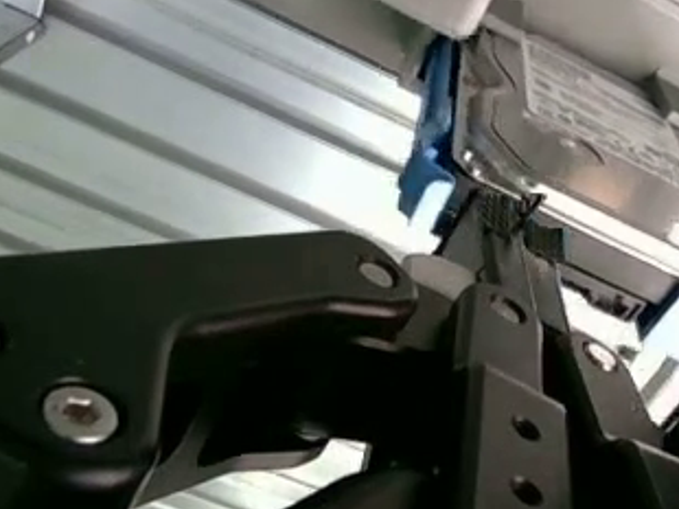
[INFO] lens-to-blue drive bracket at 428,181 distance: 0.203 metres
